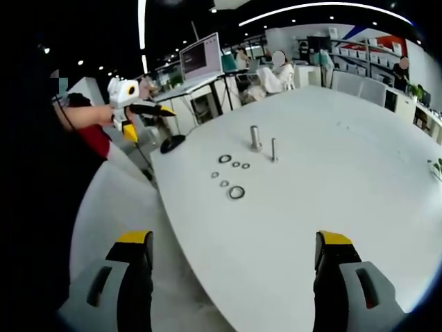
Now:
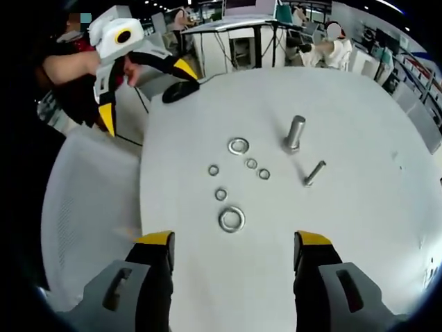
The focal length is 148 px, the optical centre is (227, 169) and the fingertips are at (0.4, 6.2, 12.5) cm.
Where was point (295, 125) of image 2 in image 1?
[252, 131]
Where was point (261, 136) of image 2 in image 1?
[236, 149]
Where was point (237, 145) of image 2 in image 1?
[224, 159]
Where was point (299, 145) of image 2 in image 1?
[261, 144]
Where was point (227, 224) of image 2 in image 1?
[235, 196]
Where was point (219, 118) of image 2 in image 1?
[207, 150]
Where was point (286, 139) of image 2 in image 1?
[252, 145]
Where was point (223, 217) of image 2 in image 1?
[232, 192]
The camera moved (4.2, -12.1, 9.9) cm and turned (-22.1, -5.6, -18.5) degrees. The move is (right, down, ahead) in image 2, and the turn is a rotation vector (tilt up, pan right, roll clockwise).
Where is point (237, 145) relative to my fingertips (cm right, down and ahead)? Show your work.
In image 1: (224, 159)
Lens distortion: small
Corrected for the turn = (224, 159) rotated by (22.1, 5.6, 18.5) degrees = (253, 100)
Disparity in y = 100 - 145 = -45 px
Pixels from centre = 100 - 169 = -69 px
Depth = (focal length * move down - pixels from centre * move ahead) / disparity = (148 * (-12.1) - (-69) * 9.9) / (-45) = (-1790.8 - (-683.1)) / (-45) = -1107.7 / (-45) = 24.6 cm
Right of the camera = (x - centre x) * depth / focal length = (237 - 227) * 24.6 / 148 = 1.7 cm
Down from the camera = (y - centre y) * depth / focal length = (145 - 169) * 24.6 / 148 = -4.0 cm
Offset = (right, down, depth) - fingertips = (1.7, -4.0, 24.6) - (0.4, 6.2, 12.5) = (1.3, -10.2, 12.1) cm
Between the fingers? no
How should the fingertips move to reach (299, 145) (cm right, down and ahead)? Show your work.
In image 1: (261, 144)
Lens distortion: small
Corrected for the turn = (261, 144) rotated by (22.1, 5.6, 18.5) degrees = (300, 95)
Disparity in y = 95 - 145 = -50 px
Pixels from centre = 95 - 169 = -74 px
Depth = (focal length * move down - pixels from centre * move ahead) / disparity = (148 * (-12.1) - (-74) * 9.9) / (-50) = (-1790.8 - (-732.6)) / (-50) = -1058.2 / (-50) = 21.2 cm
Right of the camera: about 11.4 cm
Down from the camera: about -3.7 cm
Offset = (right, down, depth) - fingertips = (11.4, -3.7, 21.2) - (0.4, 6.2, 12.5) = (11.0, -9.9, 8.7) cm
Between the fingers? no
